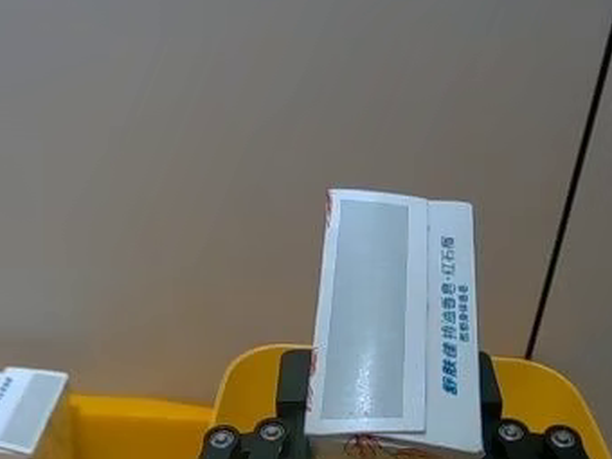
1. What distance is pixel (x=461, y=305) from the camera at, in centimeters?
15.0 centimeters or so.
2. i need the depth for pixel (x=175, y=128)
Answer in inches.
Its depth is about 13.9 inches.
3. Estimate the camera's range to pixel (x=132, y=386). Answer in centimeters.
Looks like 43.5 centimeters.
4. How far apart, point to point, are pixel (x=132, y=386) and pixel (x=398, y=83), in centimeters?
Just about 24.4 centimeters.
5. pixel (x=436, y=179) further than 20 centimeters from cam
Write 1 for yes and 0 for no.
1
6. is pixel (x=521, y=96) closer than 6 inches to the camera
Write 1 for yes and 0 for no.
0
